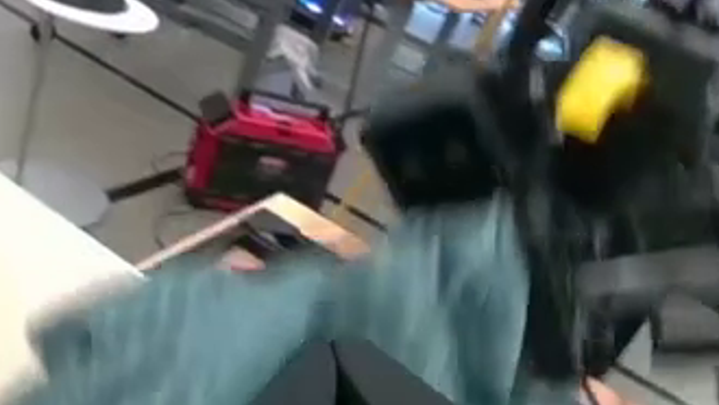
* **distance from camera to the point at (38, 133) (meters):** 2.39
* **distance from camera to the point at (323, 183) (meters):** 2.48
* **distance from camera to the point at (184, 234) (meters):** 2.22
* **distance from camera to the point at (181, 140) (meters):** 2.80
